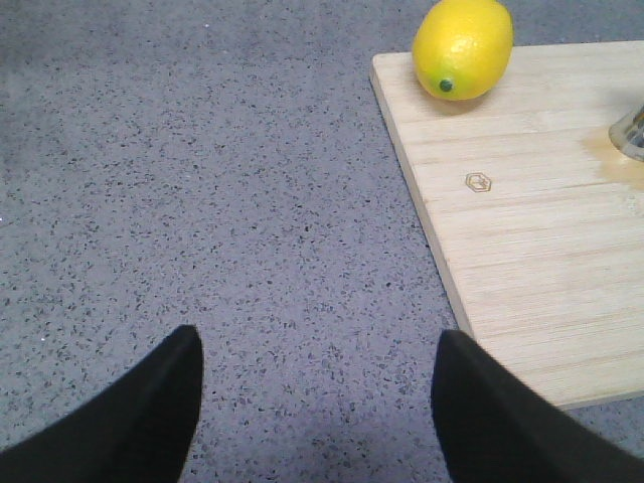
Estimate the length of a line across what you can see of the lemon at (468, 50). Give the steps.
Physical span: about 6.4 cm
Opposite edges: (412, 50), (510, 50)
Span in pixels = 510 - 412 = 98 px
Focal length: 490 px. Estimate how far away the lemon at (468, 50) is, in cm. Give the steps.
Depth = focal length * physical span / span in pixels = 490 * 6.4 / 98 = 32.0 cm
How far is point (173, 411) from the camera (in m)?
0.092
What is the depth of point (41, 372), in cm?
25.3
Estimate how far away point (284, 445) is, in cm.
24.1
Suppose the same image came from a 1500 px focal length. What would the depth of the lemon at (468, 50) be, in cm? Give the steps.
Depth = focal length * physical span / span in pixels = 1500 * 6.4 / 98 = 98.0 cm
